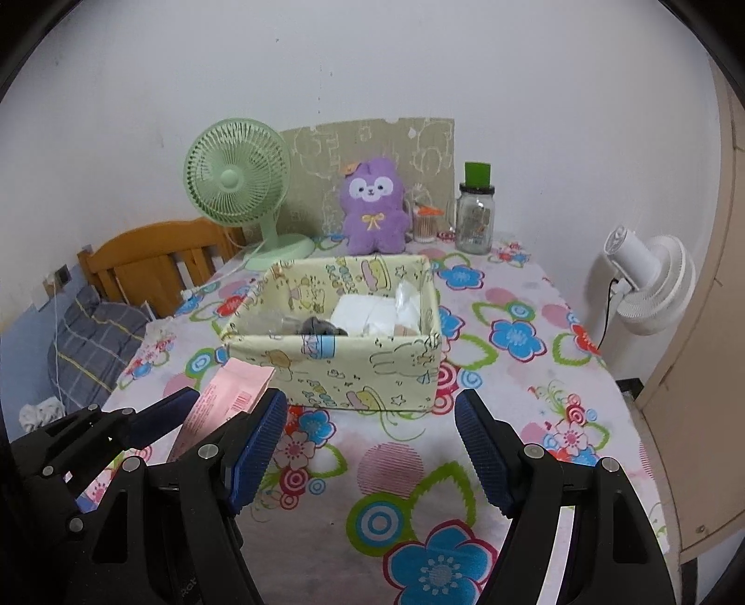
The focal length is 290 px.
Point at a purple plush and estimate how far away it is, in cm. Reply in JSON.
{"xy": [371, 198], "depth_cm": 53.7}
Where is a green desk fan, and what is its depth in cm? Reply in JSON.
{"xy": [236, 169], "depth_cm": 40.5}
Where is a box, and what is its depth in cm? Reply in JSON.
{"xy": [337, 373], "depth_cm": 23.8}
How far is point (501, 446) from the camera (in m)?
0.075
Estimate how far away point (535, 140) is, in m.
0.492
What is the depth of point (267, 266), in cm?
56.7
